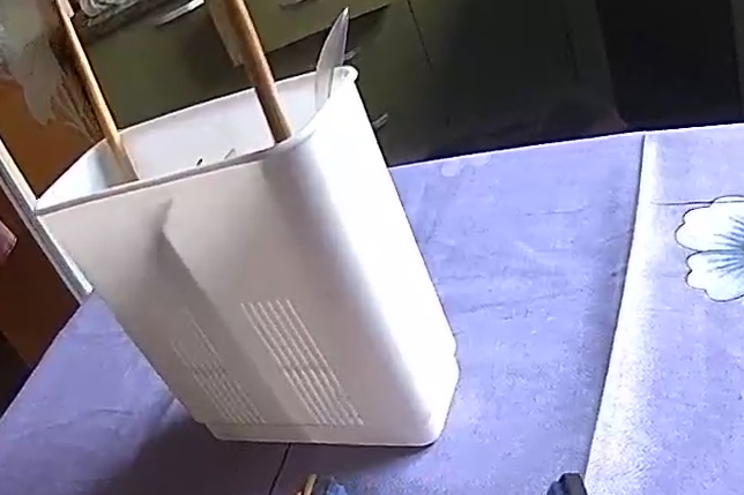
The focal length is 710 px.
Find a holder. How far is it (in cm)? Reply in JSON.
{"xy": [281, 286], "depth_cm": 25.5}
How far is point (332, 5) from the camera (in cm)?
158.9
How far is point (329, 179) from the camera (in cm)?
22.7
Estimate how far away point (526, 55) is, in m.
1.878
